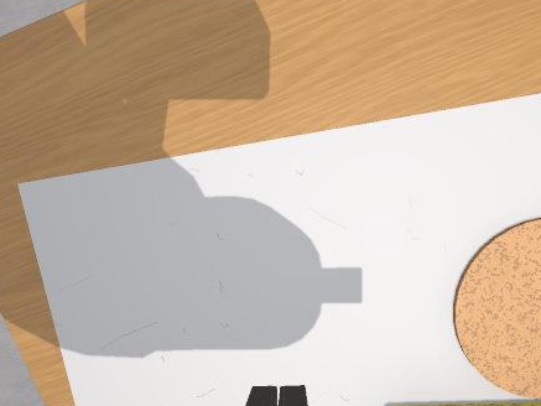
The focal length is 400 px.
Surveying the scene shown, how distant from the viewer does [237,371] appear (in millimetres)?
225

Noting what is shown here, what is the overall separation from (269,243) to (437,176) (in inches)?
3.78

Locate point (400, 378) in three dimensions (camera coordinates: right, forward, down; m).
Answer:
(0.074, 0.215, 0.099)

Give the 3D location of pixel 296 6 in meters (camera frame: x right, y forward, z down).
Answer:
(0.014, 0.207, -0.098)

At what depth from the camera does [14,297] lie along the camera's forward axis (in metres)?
0.235

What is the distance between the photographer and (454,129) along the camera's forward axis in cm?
20.3

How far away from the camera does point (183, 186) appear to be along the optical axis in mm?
220

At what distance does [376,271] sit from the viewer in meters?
0.212

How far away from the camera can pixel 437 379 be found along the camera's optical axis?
8.36 inches

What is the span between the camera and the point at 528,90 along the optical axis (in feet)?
0.649

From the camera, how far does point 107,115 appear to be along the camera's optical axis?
222 millimetres

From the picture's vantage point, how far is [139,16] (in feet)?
0.710

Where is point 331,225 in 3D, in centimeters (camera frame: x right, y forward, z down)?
(3.3, 21.3, 1.3)
